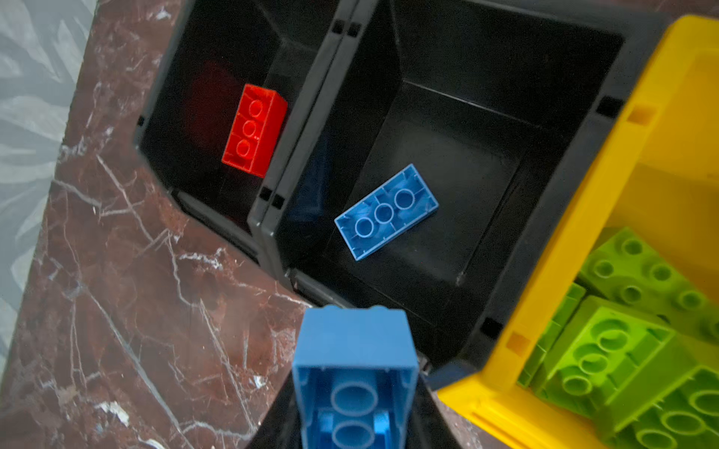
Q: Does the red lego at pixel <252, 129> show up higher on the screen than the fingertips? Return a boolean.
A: true
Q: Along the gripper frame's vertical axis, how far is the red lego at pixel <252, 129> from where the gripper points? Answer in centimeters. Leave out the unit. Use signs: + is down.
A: -6.0
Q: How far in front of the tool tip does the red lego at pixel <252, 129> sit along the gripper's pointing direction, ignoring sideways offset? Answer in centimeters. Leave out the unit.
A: 16.0
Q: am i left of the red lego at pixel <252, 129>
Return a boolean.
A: false
